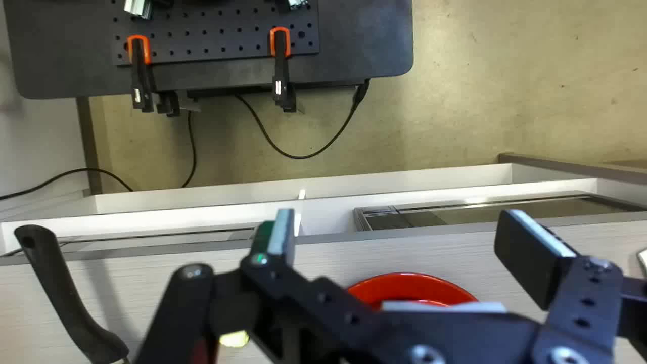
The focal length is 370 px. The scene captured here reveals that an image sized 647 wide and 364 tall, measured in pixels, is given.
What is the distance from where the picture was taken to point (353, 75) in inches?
22.21

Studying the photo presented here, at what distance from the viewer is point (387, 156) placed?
1.36 m

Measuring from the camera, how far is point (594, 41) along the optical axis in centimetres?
130.3

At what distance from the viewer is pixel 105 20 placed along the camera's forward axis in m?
0.57

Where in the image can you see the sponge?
(234,338)

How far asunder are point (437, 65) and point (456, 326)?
1368 mm

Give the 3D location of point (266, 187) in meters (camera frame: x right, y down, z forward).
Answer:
(-0.189, 0.019, 1.235)

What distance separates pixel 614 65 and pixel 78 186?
189.5cm

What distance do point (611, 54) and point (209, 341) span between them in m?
1.67

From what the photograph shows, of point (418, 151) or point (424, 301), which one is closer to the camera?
point (424, 301)

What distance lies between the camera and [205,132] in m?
1.37

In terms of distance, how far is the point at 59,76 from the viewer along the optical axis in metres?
0.58

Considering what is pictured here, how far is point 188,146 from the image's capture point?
4.506 feet

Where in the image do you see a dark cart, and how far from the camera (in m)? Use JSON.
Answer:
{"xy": [354, 46], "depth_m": 0.559}

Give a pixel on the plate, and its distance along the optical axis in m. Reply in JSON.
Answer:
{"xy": [404, 285], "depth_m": 0.436}

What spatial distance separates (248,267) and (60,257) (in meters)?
0.38

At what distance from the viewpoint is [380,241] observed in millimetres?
459

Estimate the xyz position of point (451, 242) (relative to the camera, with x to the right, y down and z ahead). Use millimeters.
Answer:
(159, 75, 458)

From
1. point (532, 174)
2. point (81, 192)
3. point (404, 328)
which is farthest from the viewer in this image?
point (81, 192)
